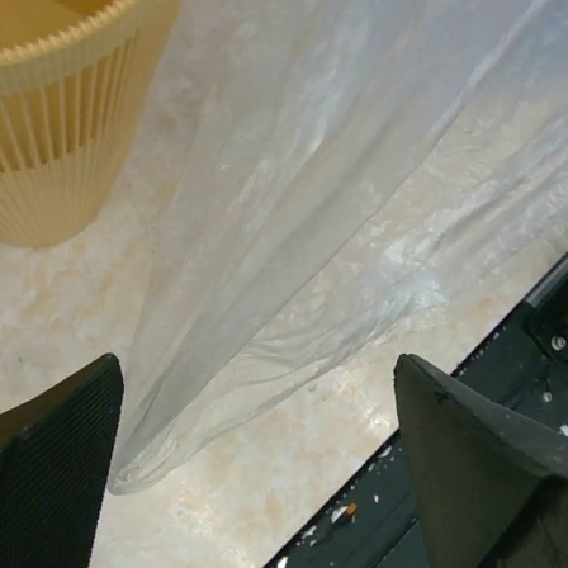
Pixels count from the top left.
Input: After spinning the image half a turn, is the trash bag at (426, 123) on the left-hand side?
Output: yes
Input: Because of the trash bag at (426, 123), which side of the frame is the safe lane, left or right?
Output: left
